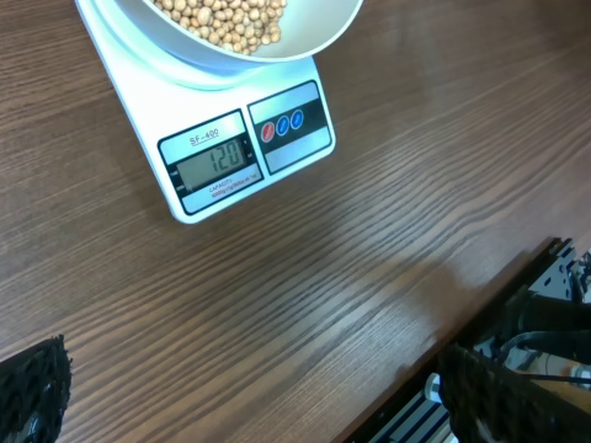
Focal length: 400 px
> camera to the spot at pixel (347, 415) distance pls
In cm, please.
about 37.4cm
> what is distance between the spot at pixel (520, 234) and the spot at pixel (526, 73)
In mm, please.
about 202mm
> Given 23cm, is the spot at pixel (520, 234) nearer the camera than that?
no
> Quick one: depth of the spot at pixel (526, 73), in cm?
about 51.9cm
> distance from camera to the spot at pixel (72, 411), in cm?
about 24.6cm
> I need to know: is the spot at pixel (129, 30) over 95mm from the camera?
yes
